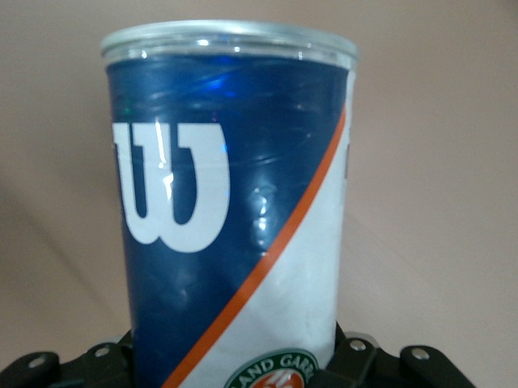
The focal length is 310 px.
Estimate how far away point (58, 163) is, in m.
0.270
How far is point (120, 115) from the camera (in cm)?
8.5
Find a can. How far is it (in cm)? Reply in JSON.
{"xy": [231, 109], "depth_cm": 7.5}
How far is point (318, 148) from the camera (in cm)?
8.6
